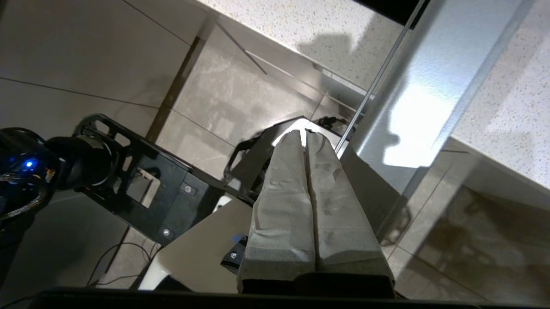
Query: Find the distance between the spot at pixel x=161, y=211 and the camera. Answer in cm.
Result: 45.7
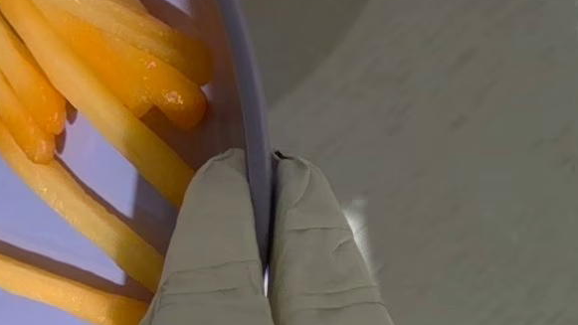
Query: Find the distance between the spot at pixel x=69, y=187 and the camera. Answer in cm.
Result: 15.6
